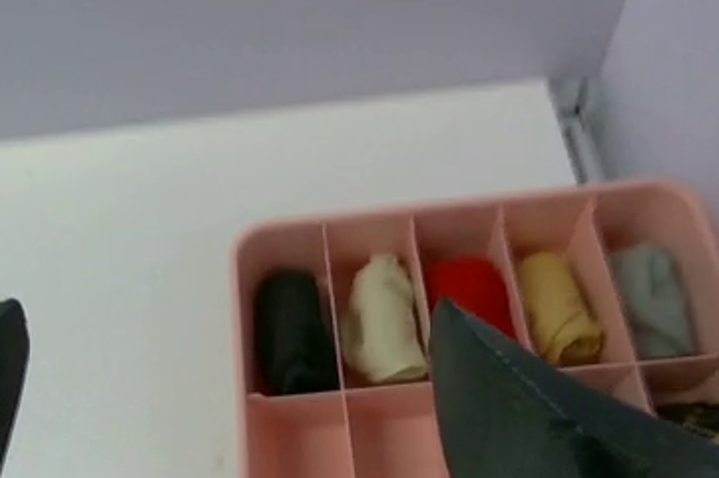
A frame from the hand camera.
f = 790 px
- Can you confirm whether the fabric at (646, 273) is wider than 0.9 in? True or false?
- True
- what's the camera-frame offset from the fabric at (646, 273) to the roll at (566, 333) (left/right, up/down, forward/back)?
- Left 2.2 in, down 1.5 in, back 0.4 in
